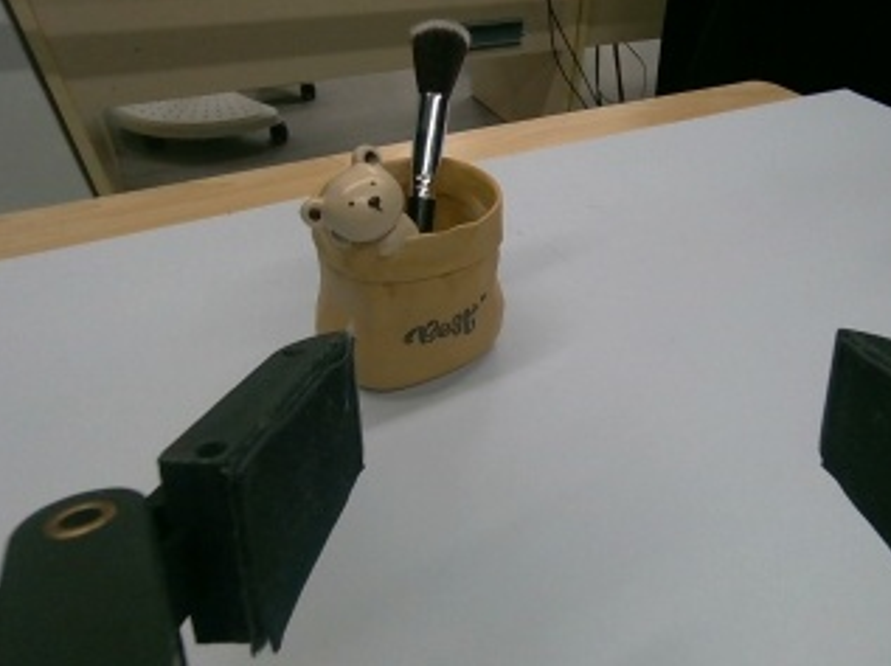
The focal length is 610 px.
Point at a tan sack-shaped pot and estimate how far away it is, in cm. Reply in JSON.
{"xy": [411, 293], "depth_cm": 23.8}
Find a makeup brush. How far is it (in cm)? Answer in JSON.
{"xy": [439, 35], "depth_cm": 25.9}
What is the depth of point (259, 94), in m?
2.014
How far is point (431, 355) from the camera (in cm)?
26.0
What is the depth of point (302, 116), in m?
1.955
